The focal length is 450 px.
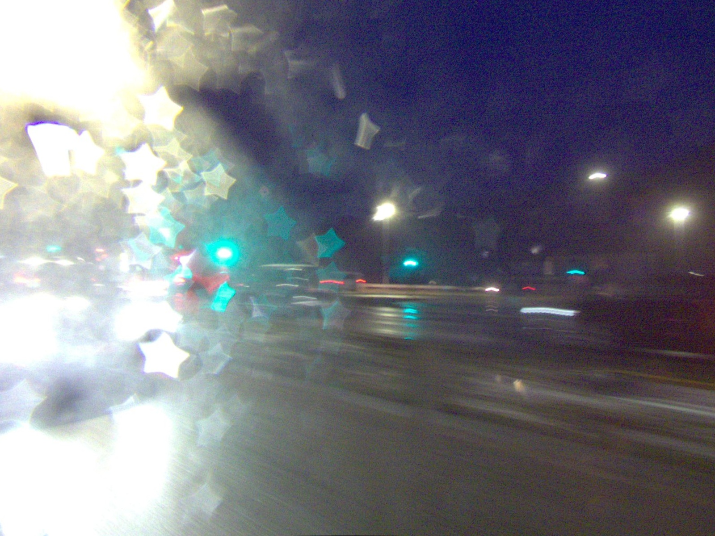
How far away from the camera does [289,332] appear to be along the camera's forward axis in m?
9.82

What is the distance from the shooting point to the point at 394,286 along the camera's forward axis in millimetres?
50492

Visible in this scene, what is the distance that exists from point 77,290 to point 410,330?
7.00 m

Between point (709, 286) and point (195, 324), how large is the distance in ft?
36.5

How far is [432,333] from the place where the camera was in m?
10.4

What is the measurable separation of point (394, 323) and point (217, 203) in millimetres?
18867

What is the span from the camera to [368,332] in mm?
10522

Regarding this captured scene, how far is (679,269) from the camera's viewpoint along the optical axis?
23.4 ft

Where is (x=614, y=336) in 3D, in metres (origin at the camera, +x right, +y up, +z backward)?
(4.30, -1.11, -7.53)

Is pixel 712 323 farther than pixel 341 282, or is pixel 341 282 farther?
pixel 341 282

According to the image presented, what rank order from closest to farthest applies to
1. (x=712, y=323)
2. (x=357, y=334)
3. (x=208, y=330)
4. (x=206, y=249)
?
(x=712, y=323) < (x=357, y=334) < (x=208, y=330) < (x=206, y=249)

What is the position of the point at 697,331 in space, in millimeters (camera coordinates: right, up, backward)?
(5122, -930, -6799)

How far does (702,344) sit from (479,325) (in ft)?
18.3

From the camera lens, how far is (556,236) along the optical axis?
31.4 m

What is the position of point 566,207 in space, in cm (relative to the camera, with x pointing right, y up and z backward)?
(1440, 407, -3097)

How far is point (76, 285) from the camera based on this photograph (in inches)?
296

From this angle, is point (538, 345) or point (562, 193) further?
point (562, 193)

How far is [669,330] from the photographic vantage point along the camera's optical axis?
6.99 metres

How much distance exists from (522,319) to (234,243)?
64.2ft

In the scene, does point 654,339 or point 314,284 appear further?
point 314,284

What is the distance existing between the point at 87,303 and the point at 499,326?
934cm

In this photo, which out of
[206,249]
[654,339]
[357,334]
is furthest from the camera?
[206,249]

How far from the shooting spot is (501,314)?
1639 centimetres
